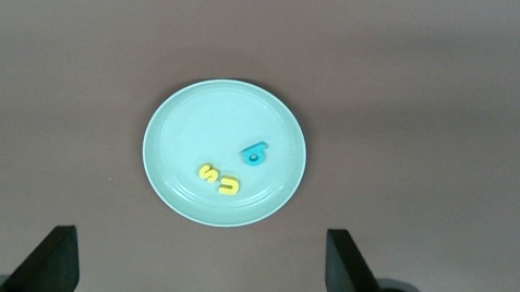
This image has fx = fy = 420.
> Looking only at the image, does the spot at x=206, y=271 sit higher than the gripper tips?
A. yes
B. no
B.
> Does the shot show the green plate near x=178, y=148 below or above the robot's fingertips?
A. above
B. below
A.
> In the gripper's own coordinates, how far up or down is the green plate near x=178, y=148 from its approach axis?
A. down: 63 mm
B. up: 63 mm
A.
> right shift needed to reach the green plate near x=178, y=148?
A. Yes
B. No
B.
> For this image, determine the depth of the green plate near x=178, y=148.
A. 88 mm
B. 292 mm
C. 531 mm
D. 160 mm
C.
